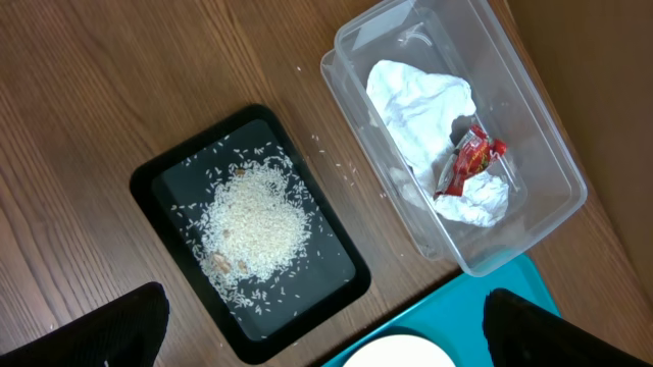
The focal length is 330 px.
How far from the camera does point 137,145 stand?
0.405m

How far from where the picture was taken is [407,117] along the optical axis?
428 mm

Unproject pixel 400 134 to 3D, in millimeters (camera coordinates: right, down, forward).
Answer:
(93, -66, 429)

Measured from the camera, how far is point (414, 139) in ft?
1.415

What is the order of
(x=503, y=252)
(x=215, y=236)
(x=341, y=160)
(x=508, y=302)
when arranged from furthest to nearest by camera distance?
1. (x=341, y=160)
2. (x=215, y=236)
3. (x=503, y=252)
4. (x=508, y=302)

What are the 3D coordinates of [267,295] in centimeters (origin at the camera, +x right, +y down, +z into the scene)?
(-7.8, 14.2, 42.6)

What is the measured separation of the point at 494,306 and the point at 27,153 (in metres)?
0.502

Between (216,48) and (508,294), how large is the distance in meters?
0.438

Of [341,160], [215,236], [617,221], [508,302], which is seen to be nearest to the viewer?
[508,302]

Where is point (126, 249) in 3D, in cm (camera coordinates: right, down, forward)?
(-24.6, 7.8, 39.9)

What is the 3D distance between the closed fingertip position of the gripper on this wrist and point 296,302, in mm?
360

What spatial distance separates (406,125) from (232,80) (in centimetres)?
23.2

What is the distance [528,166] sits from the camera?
45.0 cm

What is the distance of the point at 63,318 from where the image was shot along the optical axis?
0.386 meters

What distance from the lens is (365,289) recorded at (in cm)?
44.7

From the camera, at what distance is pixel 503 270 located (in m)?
0.484

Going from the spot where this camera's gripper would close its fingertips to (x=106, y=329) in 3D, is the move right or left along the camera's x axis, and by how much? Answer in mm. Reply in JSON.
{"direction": "left", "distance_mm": 46}

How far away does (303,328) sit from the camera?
1.412 ft

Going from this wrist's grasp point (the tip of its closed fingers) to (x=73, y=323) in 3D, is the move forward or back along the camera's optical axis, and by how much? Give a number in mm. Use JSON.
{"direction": "back", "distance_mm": 28}

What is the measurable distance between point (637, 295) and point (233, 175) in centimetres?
65.3

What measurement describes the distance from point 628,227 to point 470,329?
0.962 ft

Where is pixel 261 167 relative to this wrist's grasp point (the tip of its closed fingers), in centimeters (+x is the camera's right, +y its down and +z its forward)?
(-8.5, -5.6, 33.2)

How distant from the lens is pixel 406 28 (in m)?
0.457

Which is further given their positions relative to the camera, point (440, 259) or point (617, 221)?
point (617, 221)

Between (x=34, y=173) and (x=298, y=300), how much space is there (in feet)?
1.152

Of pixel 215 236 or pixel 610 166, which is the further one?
pixel 610 166

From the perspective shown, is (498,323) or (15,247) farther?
(15,247)
